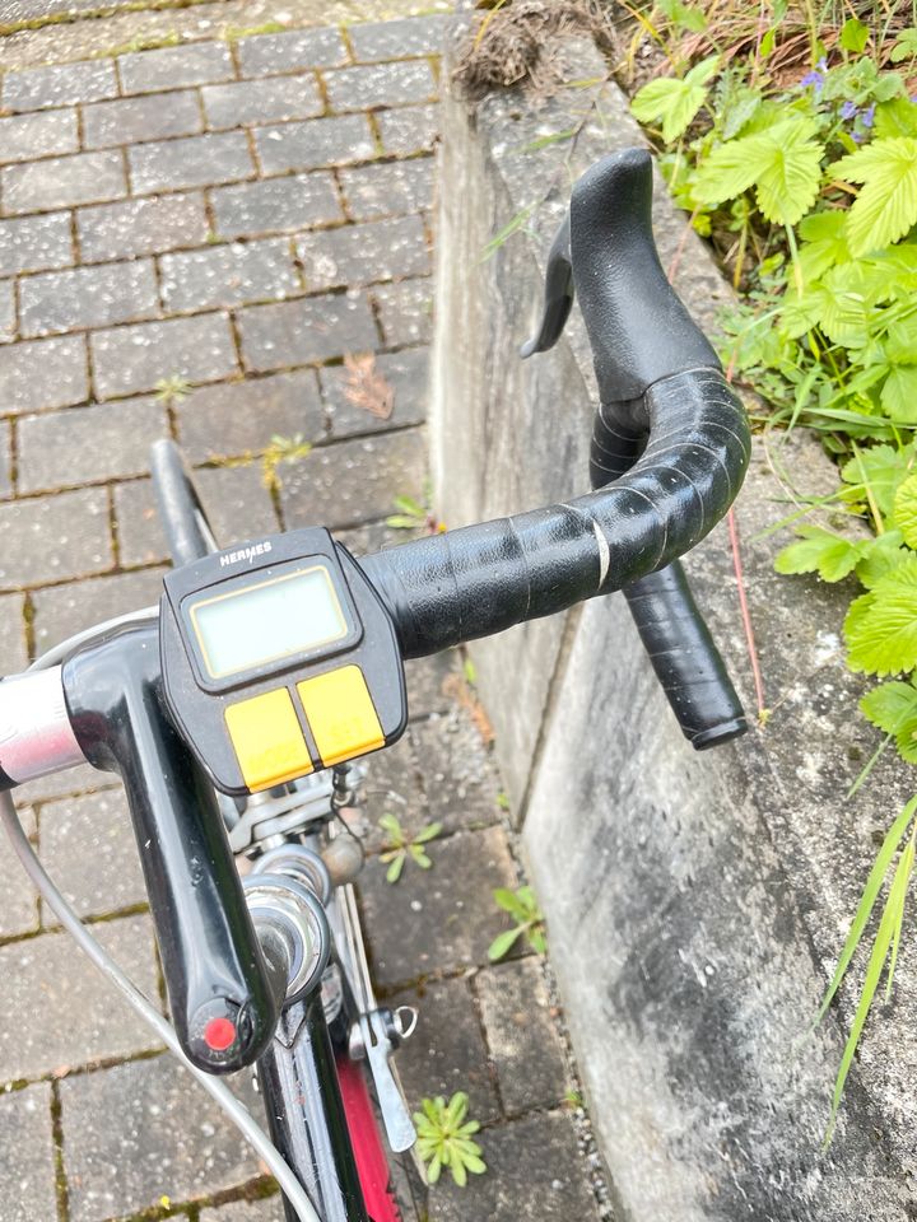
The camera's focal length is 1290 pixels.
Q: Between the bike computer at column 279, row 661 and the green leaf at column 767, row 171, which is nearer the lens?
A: the bike computer
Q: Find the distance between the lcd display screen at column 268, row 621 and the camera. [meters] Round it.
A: ~0.35 m
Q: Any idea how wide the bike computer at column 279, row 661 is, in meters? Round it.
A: ~0.06 m
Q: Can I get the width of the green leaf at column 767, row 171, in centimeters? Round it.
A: ~6 cm
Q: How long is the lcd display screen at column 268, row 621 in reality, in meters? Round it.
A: ~0.04 m
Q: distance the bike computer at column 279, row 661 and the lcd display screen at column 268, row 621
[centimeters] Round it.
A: ~1 cm
